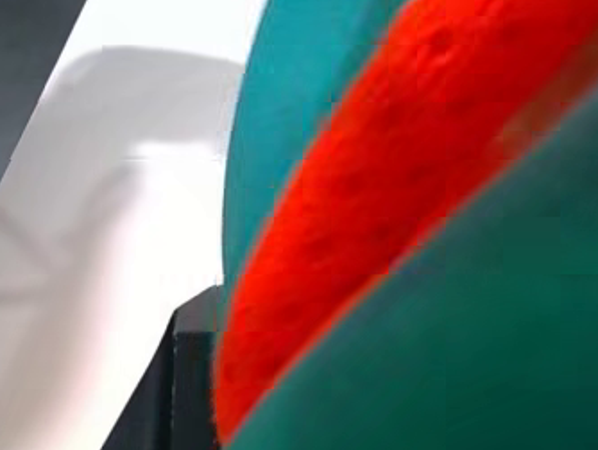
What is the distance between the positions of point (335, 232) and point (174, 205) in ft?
1.000

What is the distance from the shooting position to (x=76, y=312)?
1.009 feet

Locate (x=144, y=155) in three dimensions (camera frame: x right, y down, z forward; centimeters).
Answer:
(-8.6, -3.9, 38.5)

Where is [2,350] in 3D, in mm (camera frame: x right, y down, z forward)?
(-128, 54, 289)

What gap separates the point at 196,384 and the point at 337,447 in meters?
0.017

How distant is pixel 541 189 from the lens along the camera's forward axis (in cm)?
5.9

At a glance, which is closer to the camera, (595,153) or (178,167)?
(595,153)

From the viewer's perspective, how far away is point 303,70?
65mm

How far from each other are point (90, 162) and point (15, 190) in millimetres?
45

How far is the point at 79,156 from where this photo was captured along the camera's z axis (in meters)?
0.376

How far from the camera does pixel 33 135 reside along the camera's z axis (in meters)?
0.377

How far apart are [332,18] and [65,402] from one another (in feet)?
0.830

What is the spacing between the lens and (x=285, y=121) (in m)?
0.067

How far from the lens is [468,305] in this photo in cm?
5.9

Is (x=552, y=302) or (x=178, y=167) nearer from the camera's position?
(x=552, y=302)

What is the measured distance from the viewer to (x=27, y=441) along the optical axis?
26.4 cm

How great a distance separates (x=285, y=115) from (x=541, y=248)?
0.025 meters

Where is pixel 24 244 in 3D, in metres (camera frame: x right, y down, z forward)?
(-0.132, 0.009, 0.326)

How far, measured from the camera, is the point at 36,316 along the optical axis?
11.91 inches

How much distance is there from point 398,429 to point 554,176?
24 millimetres
